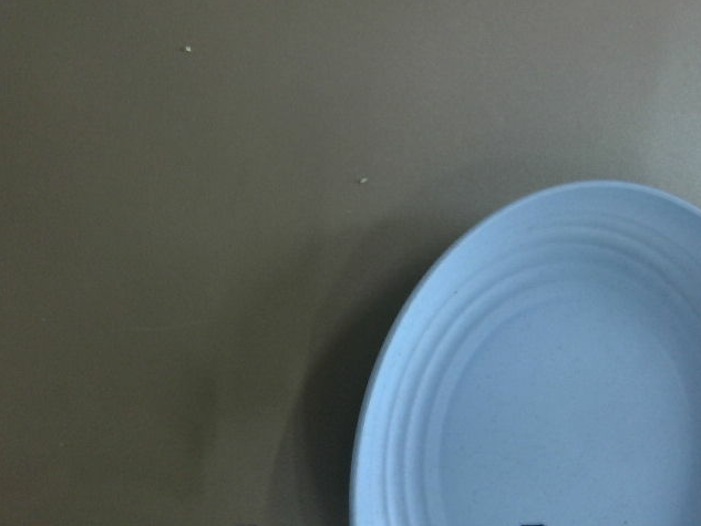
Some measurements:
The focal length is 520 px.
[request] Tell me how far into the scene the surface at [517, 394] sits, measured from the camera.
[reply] The depth is 21.0 cm.
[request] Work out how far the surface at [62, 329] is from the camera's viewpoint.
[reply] Approximately 16.5 cm.
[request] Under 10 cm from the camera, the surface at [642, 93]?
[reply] No
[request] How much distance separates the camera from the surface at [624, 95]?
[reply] Around 24.9 cm.
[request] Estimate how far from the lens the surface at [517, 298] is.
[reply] Somewhere near 21.1 cm.
